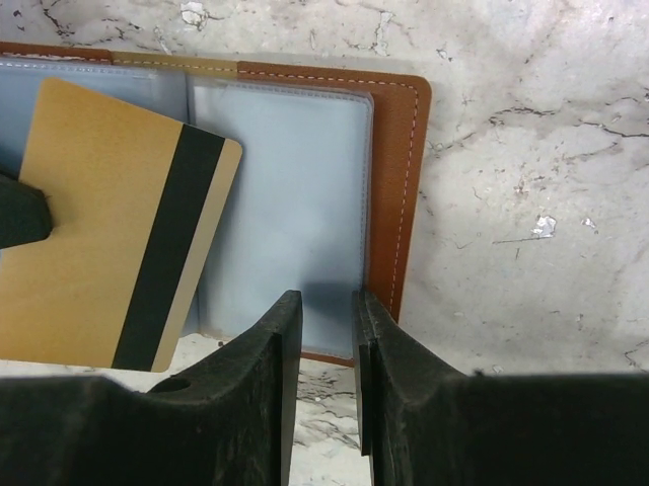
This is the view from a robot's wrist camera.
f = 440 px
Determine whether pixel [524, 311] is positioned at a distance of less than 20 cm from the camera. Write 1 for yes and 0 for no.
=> 1
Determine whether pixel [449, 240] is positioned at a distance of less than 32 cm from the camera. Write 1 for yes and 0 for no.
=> 1
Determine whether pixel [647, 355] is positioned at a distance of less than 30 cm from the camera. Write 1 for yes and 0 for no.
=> 1
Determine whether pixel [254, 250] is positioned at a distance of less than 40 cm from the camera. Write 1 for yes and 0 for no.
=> 1
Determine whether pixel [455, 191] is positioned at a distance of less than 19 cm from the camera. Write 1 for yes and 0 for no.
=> 1
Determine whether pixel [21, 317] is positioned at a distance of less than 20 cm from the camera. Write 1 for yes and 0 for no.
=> 1
